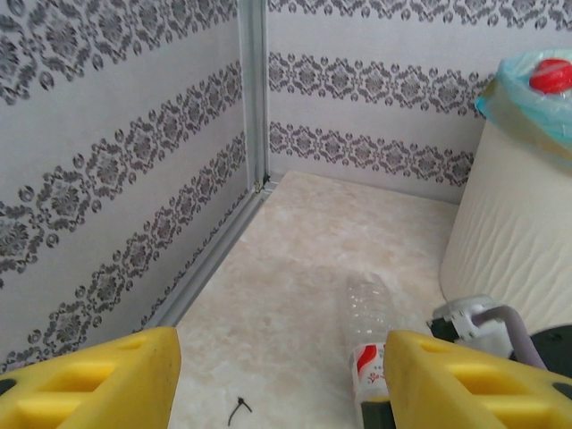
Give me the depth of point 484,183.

About 378 mm from the camera.

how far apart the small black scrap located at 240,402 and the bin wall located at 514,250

Roughly 333 mm.

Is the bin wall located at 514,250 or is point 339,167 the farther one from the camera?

The more distant is point 339,167.

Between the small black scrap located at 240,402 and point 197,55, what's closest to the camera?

Going with the small black scrap located at 240,402.

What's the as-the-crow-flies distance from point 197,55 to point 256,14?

I get 162 mm.

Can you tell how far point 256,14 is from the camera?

Around 583 mm.

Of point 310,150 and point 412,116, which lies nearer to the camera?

That's point 412,116.

